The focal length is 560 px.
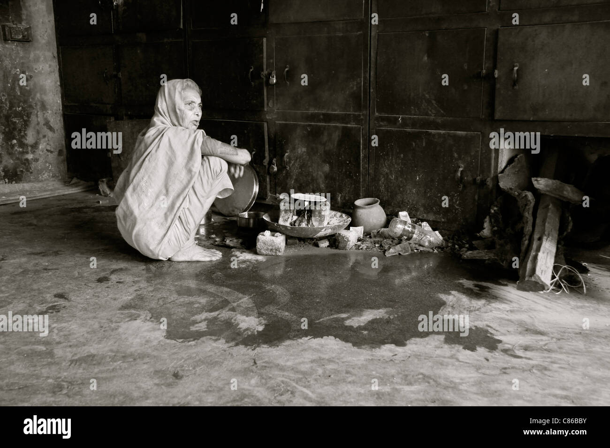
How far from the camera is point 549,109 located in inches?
148

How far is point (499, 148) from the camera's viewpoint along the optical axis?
159 inches

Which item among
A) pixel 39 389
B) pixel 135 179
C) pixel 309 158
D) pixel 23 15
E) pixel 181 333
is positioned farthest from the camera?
pixel 23 15

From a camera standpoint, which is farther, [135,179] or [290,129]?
[290,129]

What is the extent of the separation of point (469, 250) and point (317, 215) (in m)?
1.12

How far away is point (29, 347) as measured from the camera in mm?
2670

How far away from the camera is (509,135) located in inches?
156

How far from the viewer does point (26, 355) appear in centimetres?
259

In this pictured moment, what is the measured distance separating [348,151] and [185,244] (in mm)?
1602

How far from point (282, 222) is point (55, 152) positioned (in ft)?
12.5

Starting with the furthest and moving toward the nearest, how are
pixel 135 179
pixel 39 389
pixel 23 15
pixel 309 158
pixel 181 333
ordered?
pixel 23 15, pixel 309 158, pixel 135 179, pixel 181 333, pixel 39 389

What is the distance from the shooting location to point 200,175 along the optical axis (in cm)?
379

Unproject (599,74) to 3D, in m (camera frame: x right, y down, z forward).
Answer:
(1.87, -0.95, 3.56)

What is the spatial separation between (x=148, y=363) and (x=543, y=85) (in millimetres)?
3043

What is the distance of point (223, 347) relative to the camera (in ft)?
8.64

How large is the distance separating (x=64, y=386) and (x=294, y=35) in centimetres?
340

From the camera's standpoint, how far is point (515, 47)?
380 centimetres

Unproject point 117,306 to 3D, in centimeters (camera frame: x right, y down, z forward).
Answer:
(-105, 46, 312)

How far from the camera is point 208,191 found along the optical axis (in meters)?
3.82

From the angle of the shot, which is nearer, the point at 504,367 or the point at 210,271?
the point at 504,367

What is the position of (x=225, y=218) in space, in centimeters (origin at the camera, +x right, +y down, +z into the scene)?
(-72, -5, 510)

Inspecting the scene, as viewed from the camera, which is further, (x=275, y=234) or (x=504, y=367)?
(x=275, y=234)

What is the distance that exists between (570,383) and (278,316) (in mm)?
1418
